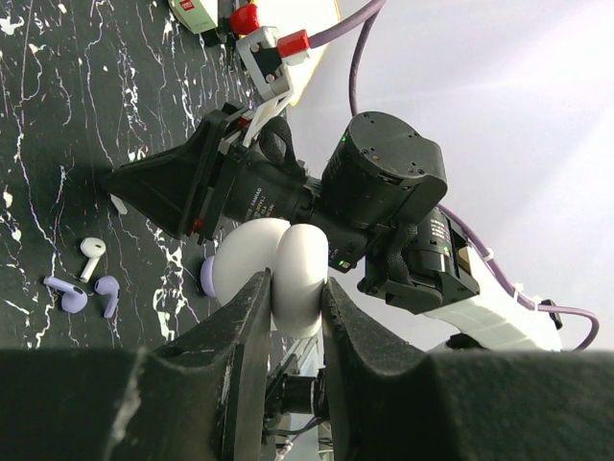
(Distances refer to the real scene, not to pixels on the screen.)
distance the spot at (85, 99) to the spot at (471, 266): 33.6cm
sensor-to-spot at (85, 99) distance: 29.1cm
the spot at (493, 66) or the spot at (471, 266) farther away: The spot at (493, 66)
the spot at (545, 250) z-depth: 77.1cm
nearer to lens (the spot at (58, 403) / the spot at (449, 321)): The spot at (58, 403)
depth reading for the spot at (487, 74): 76.9cm
